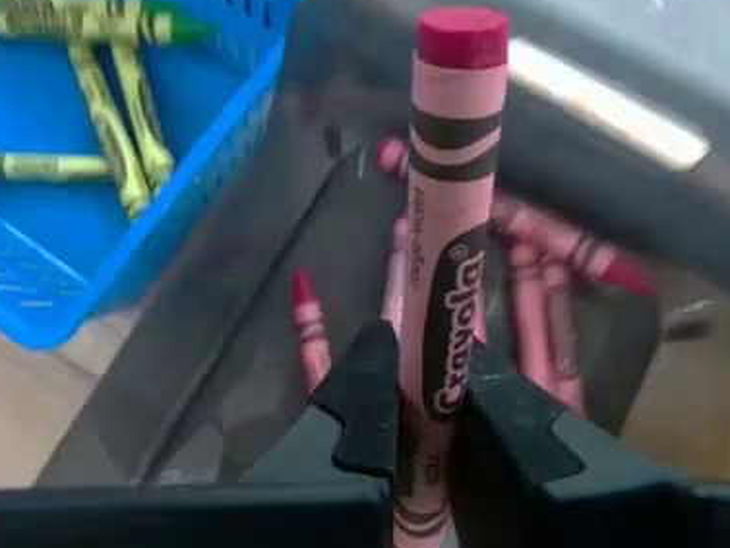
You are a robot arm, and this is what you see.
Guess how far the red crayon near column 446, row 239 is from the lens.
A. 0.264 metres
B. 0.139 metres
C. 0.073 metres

C

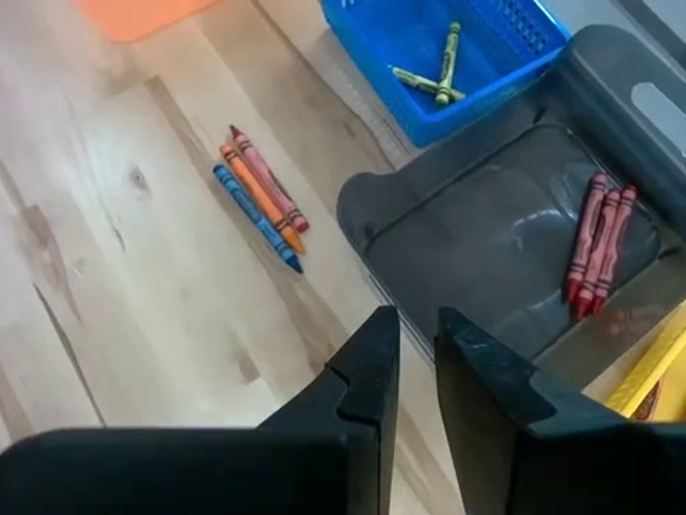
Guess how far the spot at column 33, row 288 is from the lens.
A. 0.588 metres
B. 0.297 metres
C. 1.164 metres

B

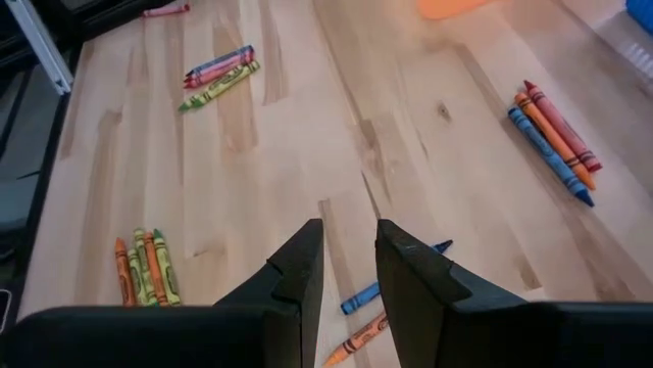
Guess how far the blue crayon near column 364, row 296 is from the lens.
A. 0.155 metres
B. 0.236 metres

B

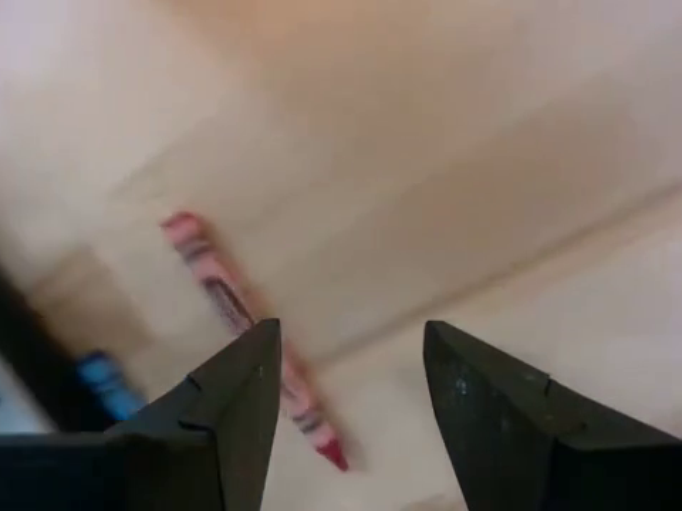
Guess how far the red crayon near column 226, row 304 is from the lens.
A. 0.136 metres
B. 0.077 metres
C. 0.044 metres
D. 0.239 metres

A

